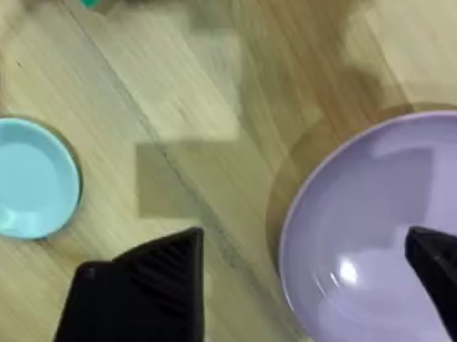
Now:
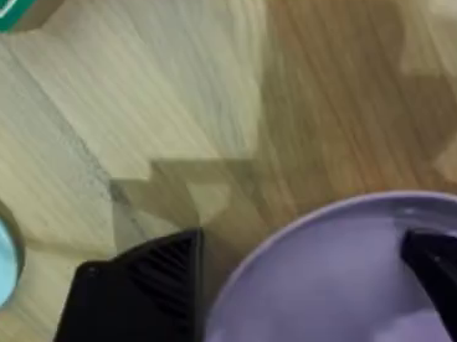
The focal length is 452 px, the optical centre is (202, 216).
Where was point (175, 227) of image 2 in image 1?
[196, 158]
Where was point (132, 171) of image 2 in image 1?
[165, 116]
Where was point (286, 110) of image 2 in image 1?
[273, 68]
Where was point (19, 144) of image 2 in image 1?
[85, 98]
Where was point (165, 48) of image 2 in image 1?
[190, 27]
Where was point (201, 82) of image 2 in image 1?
[214, 50]
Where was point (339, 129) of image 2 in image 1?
[310, 81]
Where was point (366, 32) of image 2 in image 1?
[324, 13]
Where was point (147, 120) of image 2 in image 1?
[176, 78]
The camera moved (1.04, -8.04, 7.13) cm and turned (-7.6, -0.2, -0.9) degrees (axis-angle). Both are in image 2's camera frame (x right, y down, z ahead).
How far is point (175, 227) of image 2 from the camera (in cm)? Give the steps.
In image 1: (196, 158)
Lens distortion: small
With the camera's turn undone = (196, 158) rotated by (7.6, 0.2, 0.9) degrees = (199, 96)
Shift in y = 96 − 227 = -131 px
Pixels from centre = 96 − 216 = -120 px
Depth = (focal length × move down − pixels from centre × move ahead) ÷ shift = (452 × (-8.04) − (-120) × 7.13) ÷ (-131) = (-3634.08 − (-855.6)) ÷ (-131) = -2778.48 ÷ (-131) = 21.2 cm
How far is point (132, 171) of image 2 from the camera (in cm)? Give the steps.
In image 1: (165, 116)
Lens distortion: small
With the camera's turn undone = (165, 116) rotated by (7.6, 0.2, 0.9) degrees = (167, 50)
Shift in y = 50 − 171 = -121 px
Pixels from centre = 50 − 216 = -166 px
Depth = (focal length × move down − pixels from centre × move ahead) ÷ shift = (452 × (-8.04) − (-166) × 7.13) ÷ (-121) = (-3634.08 − (-1183.58)) ÷ (-121) = -2450.5 ÷ (-121) = 20.3 cm
